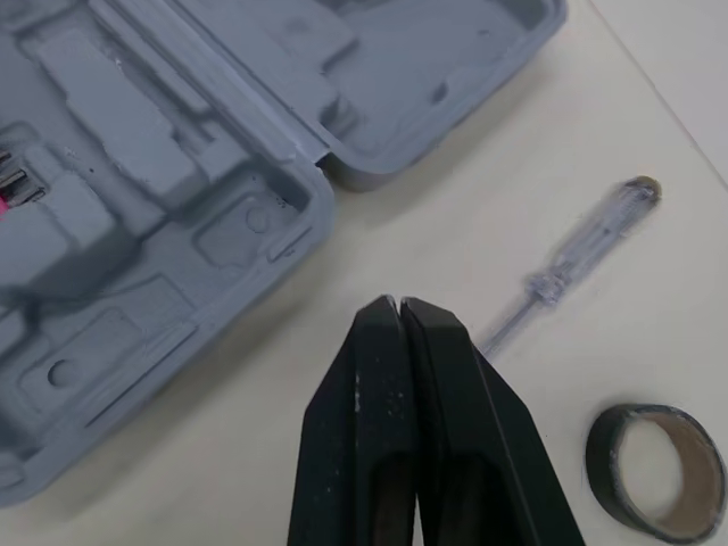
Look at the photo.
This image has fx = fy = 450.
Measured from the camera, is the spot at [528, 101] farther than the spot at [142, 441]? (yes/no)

Yes

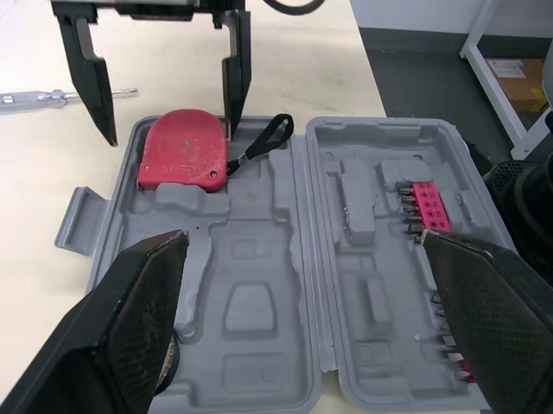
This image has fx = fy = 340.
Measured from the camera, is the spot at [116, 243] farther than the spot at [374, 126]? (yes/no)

No

